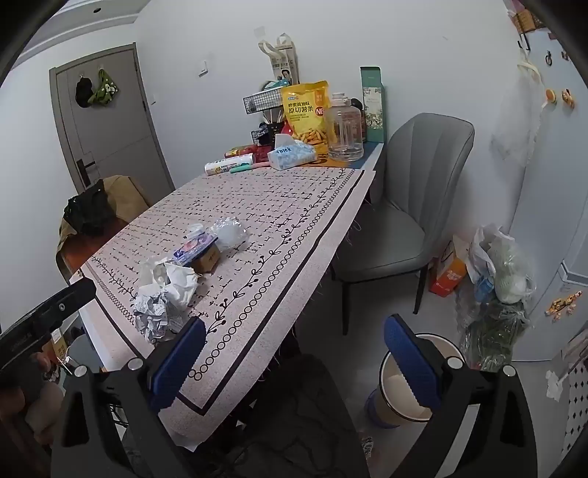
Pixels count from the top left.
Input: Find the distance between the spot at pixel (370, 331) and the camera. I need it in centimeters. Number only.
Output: 103.0
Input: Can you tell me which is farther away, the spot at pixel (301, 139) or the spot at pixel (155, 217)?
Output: spot at pixel (301, 139)
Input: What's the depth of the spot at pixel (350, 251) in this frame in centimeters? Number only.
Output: 83.6
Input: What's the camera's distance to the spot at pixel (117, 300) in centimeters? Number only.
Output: 33.5
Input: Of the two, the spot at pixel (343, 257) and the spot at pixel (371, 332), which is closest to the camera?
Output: spot at pixel (343, 257)
